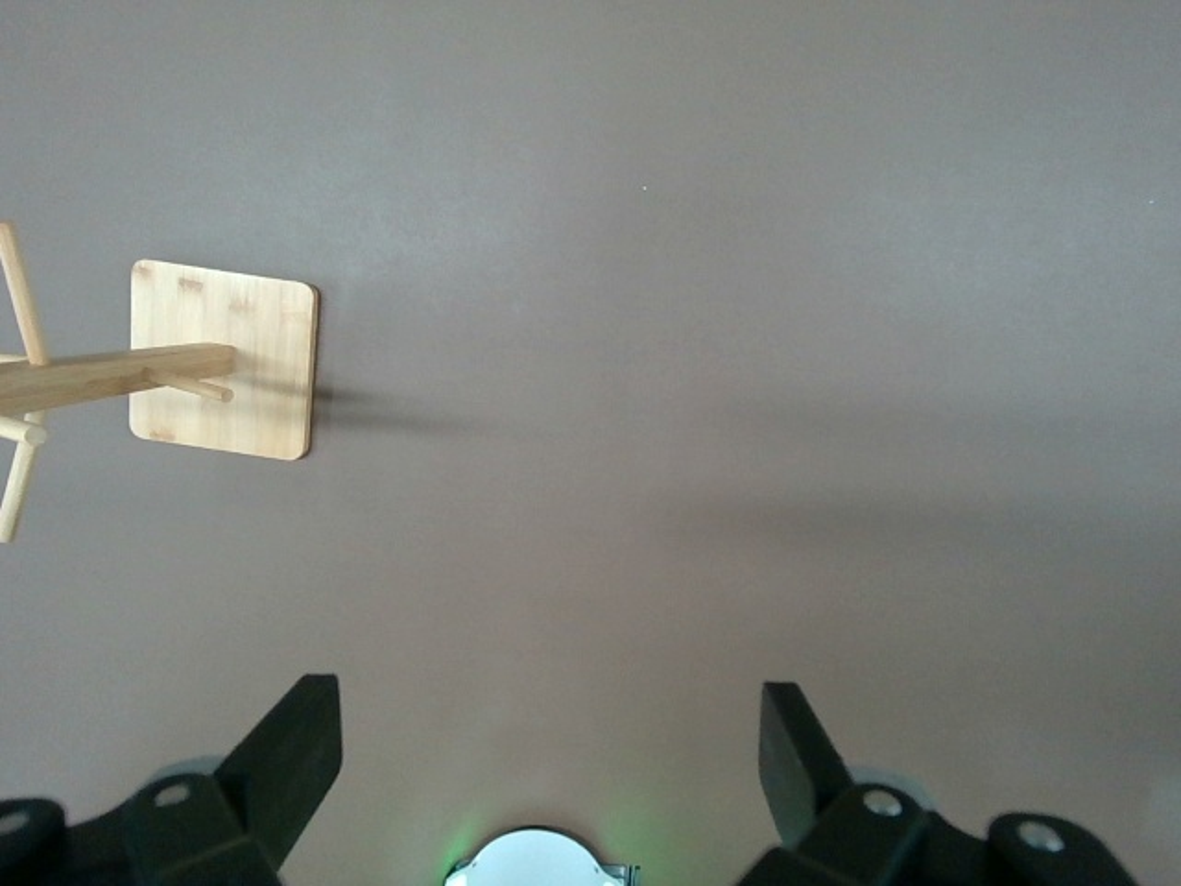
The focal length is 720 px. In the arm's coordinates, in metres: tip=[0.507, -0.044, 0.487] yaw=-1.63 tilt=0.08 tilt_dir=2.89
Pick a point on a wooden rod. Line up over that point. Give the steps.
Wooden rod: pixel (10, 250)
Spot straight below the gripper: (593, 431)
Error right in the picture ≈ -0.316 m
Error up in the picture ≈ 0.139 m
Picture right, in the arm's axes = (cos(yaw), sin(yaw)) = (cos(-1.63), sin(-1.63)) = (-0.059, -0.998)
Picture up, in the arm's axes = (-sin(yaw), cos(yaw)) = (0.998, -0.059)
Move = error right * picture right + error up * picture up = -0.316 * (-0.059, -0.998) + 0.139 * (0.998, -0.059) = (0.157, 0.307) m
New position = tip + move = (0.507, -0.044) + (0.157, 0.307) = (0.664, 0.263) m
Distance to move = sqrt(0.157^2 + 0.307^2) = 0.345 m
Lined up to begin with (within 0.02 m)? 0.345 >= 0.02, so no
